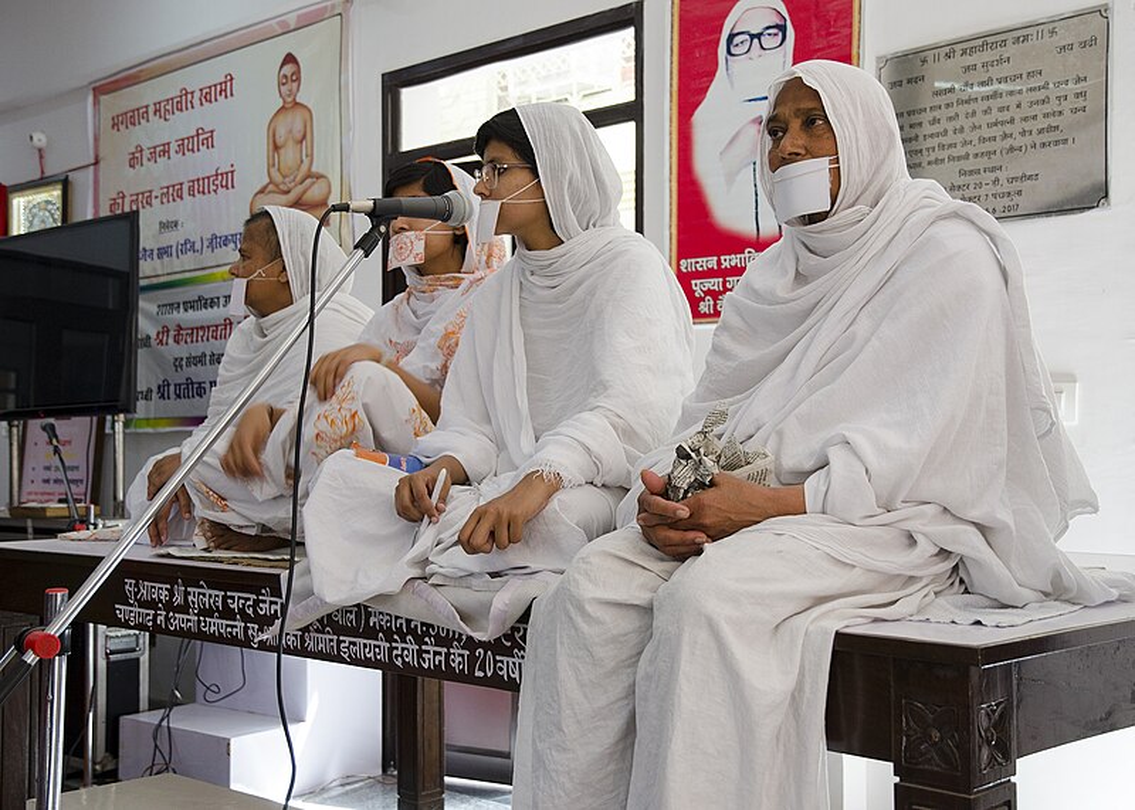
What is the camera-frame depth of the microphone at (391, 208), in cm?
210.6
